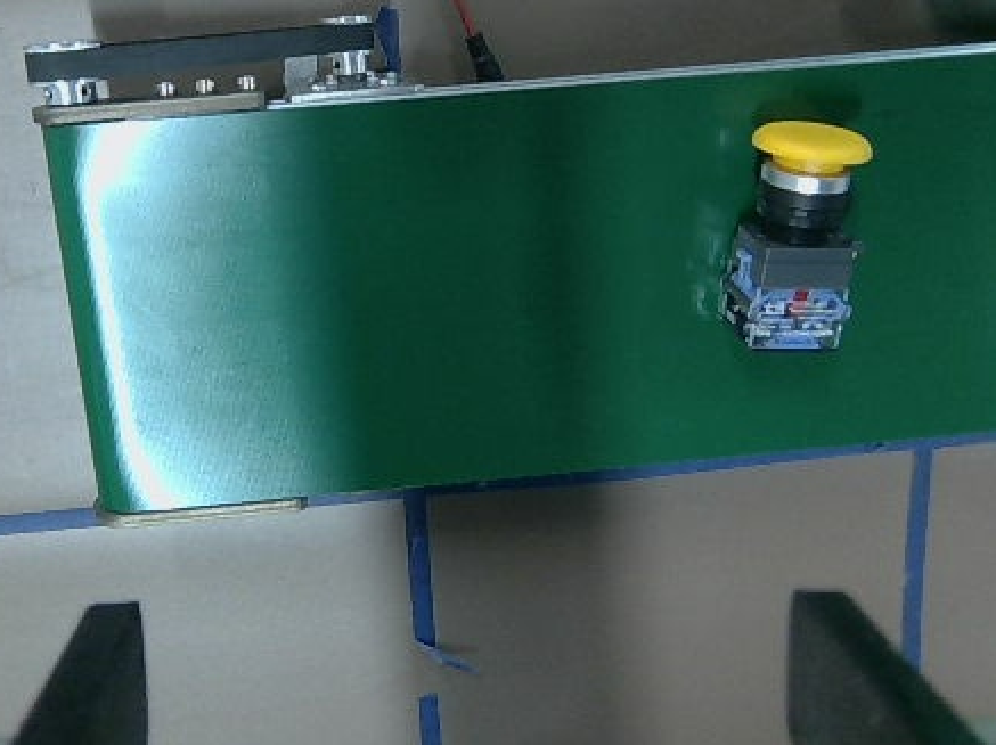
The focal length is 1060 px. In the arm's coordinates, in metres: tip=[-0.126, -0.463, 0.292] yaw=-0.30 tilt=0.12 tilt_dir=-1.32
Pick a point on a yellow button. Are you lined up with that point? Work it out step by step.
Yellow button: pixel (803, 146)
Where the gripper would land: (374, 269)
Error right in the picture ≈ 0.148 m
Error up in the picture ≈ 0.042 m
Picture right, in the arm's axes = (cos(yaw), sin(yaw)) = (cos(-0.30), sin(-0.30)) = (0.955, -0.296)
Picture up, in the arm's axes = (-sin(yaw), cos(yaw)) = (0.296, 0.955)
Move = error right × picture right + error up × picture up = 0.148 × (0.955, -0.296) + 0.042 × (0.296, 0.955) = (0.154, -0.004) m
Goal = tip + move = (-0.126, -0.463) + (0.154, -0.004) = (0.028, -0.467) m
Length of the move = √(0.154² + (-0.004)²) = 0.154 m
Lined up (within 0.02 m)? 0.154 ≥ 0.02, so no
